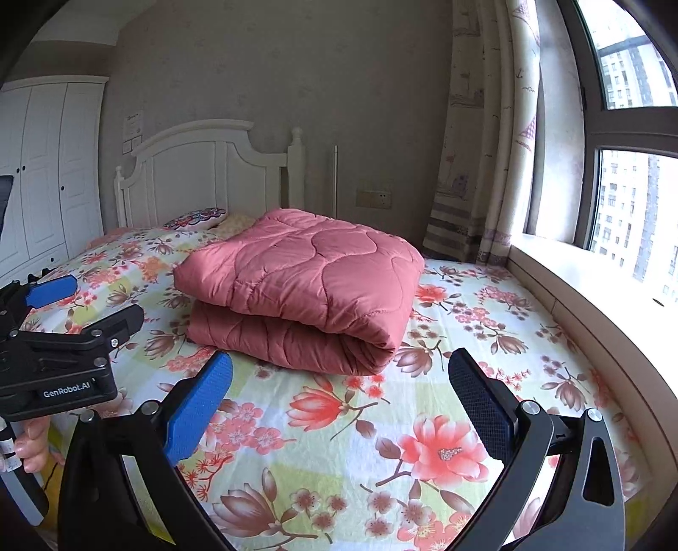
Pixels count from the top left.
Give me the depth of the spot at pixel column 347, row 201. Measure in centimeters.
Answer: About 127.2 cm from the camera.
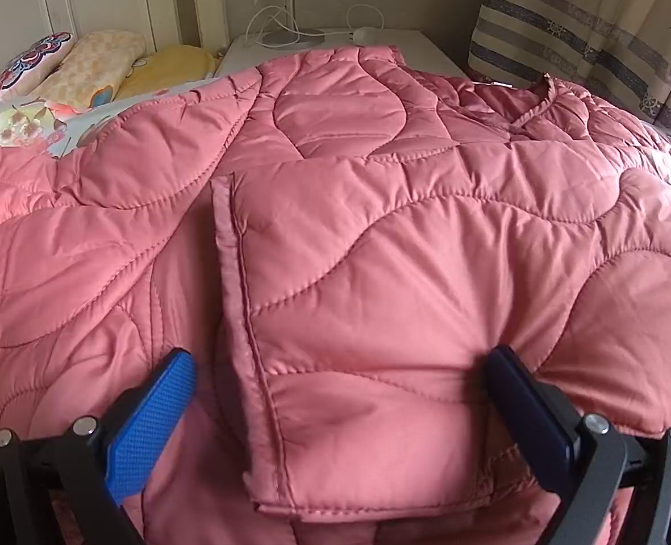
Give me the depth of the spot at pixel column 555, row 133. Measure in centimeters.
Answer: About 19.2 cm from the camera.
